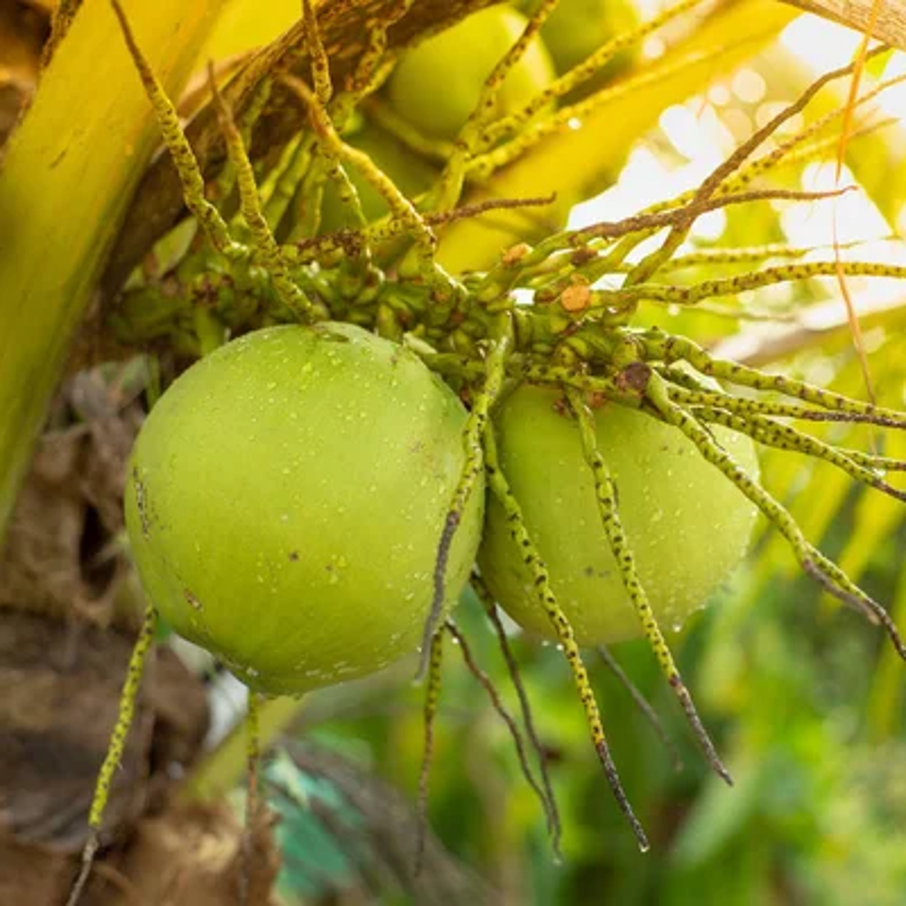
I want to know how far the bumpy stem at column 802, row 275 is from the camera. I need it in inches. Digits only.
39.2
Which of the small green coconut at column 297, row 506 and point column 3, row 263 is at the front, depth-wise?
small green coconut at column 297, row 506
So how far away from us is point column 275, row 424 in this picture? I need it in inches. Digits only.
38.5
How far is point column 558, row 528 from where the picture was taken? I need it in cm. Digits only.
104.7
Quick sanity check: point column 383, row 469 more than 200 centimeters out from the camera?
No
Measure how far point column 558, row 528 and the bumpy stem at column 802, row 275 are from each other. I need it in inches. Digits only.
7.1
